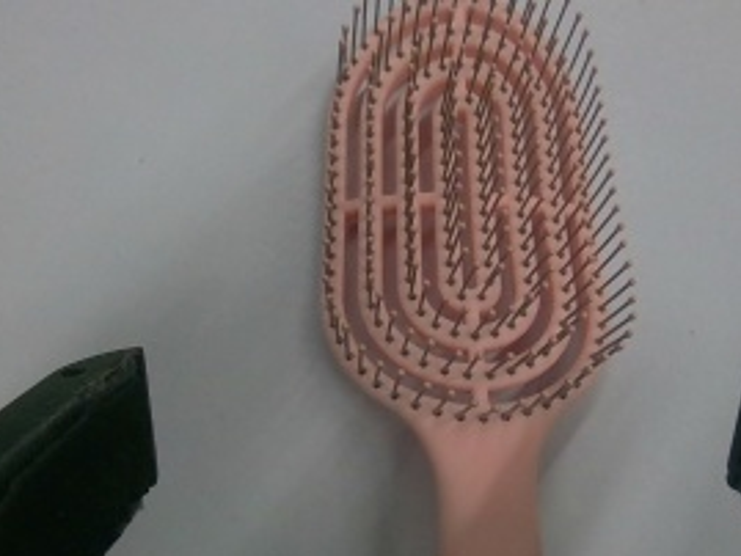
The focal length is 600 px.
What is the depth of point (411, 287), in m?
0.144
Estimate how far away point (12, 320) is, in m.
0.155
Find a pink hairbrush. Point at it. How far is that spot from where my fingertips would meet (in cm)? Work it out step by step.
Where the fingertips would meet: pixel (439, 370), depth ≈ 11.4 cm
Pink hairbrush: pixel (480, 301), depth ≈ 14.4 cm
Ahead = object depth - fingertip depth = 14.4 - 11.4 = 3.0 cm
Right of the fingertips ≈ 1.3 cm
Down from the fingertips ≈ -1.5 cm
Distance = √(ahead² + right² + down²) = √(3.0² + 1.3² + (-1.5)²) = 3.6 cm
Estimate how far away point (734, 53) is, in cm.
18.8
